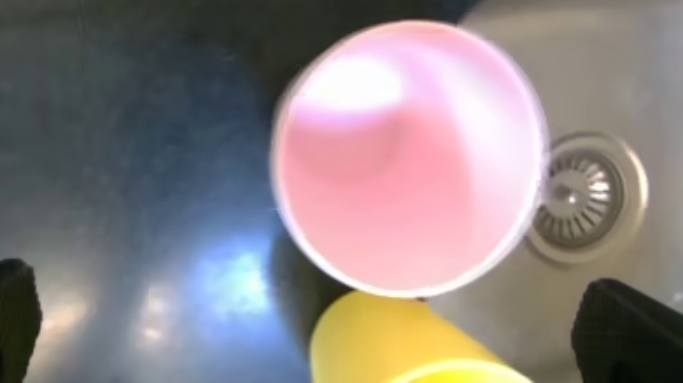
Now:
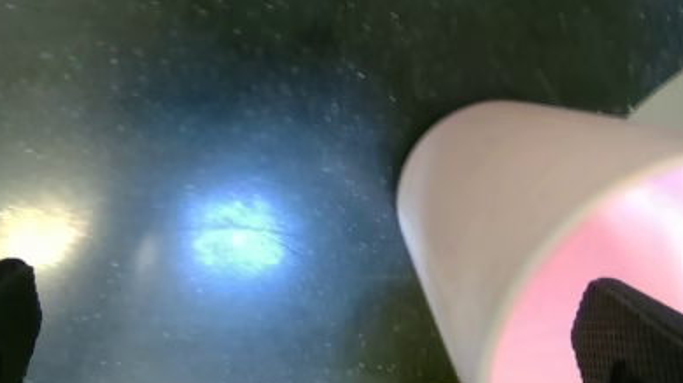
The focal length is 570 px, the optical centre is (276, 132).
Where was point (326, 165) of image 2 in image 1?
[220, 128]
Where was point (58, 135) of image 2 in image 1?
[24, 141]
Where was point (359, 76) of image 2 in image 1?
[229, 60]
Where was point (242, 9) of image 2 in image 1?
[136, 30]
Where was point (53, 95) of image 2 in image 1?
[15, 113]
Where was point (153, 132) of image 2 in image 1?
[91, 127]
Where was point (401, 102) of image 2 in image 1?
[264, 73]
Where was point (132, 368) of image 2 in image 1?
[110, 309]
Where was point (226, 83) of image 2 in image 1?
[135, 82]
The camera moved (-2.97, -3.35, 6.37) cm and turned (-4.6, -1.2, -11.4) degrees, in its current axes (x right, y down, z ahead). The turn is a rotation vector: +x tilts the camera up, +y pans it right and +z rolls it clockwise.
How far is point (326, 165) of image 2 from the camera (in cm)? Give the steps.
In image 1: (220, 128)
Lens distortion: small
With the camera's turn undone = (220, 128) rotated by (4.6, 1.2, 11.4) degrees = (238, 73)
Disparity in y = 73 - 165 = -92 px
Pixels from centre = 73 - 132 = -59 px
Depth = (focal length * move down - pixels from centre * move ahead) / disparity = (570 * (-3.35) - (-59) * 6.37) / (-92) = (-1909.5 - (-375.83)) / (-92) = -1533.67 / (-92) = 16.7 cm
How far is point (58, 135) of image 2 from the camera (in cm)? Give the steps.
In image 1: (24, 141)
Lens distortion: small
With the camera's turn undone = (24, 141) rotated by (4.6, 1.2, 11.4) degrees = (44, 47)
Disparity in y = 47 - 135 = -88 px
Pixels from centre = 47 - 132 = -85 px
Depth = (focal length * move down - pixels from centre * move ahead) / disparity = (570 * (-3.35) - (-85) * 6.37) / (-88) = (-1909.5 - (-541.45)) / (-88) = -1368.05 / (-88) = 15.5 cm
